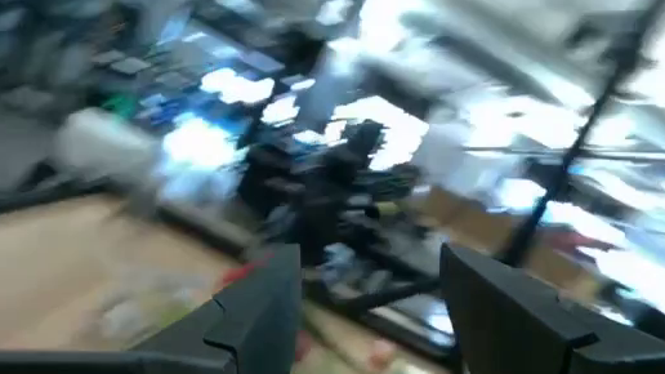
<question>Given point 615,173 and point 102,129, return the one farther from the camera.
A. point 615,173 B. point 102,129</question>
<answer>A</answer>
<question>900 cm — is point 204,108 closer than that to the camera?
A. Yes B. No</question>
<answer>A</answer>
<question>does point 520,115 exceed 200 cm in distance from the camera
A. No B. Yes</question>
<answer>B</answer>
